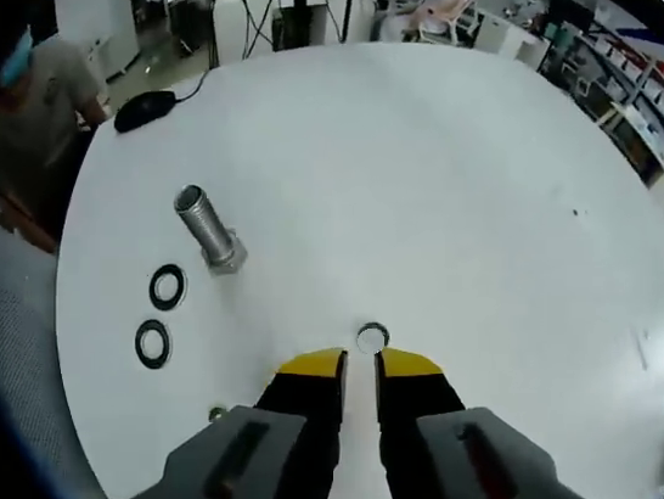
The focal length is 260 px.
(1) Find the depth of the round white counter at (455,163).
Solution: 22.7 cm
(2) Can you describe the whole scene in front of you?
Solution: I'm looking over a white table with a curved edge, with a few small metal parts on it, including a bolt and some rings. A black computer mouse sits near the table's far left edge, and a person is at the left. Behind the table is a cluttered room with shelves and other furniture.
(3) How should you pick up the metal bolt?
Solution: Close the jaws firmly on opposite sides of its shank and lift it straight up so it doesn't roll or slip.
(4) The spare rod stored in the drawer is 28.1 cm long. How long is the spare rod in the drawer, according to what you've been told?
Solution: 28.1 cm
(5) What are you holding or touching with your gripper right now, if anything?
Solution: My gripper isn't holding anything.
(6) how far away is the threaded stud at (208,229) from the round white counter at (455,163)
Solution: 22.9 cm
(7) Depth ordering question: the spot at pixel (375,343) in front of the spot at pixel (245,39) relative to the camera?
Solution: yes
